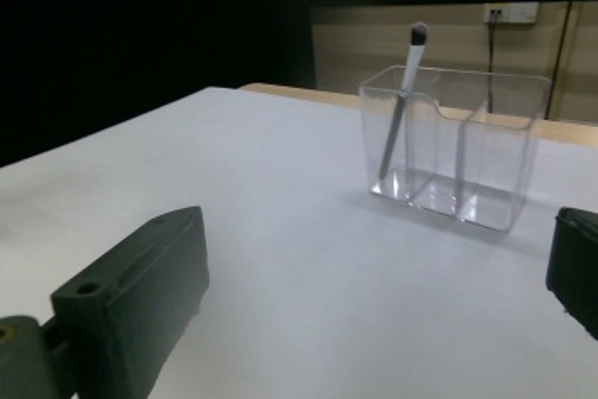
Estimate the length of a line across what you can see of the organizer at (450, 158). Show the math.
Physical size: about 11.5 cm
Edges: (428, 209), (458, 71)
Apparent size = sqrt((458 - 428)^2 + (209 - 71)^2) = 141 px
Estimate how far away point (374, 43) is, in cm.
164.7
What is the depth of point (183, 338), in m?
0.227
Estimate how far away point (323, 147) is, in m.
0.426
